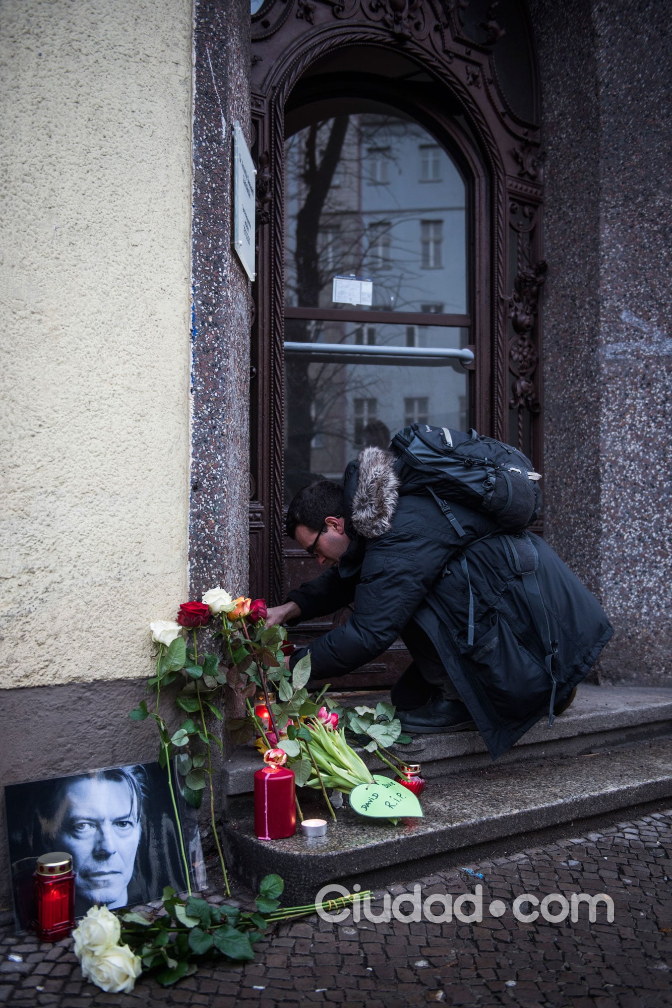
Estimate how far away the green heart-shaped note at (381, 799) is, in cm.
266.0
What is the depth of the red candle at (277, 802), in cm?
258.4
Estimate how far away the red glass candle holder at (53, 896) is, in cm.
230.9
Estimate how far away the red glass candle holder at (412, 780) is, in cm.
288.9
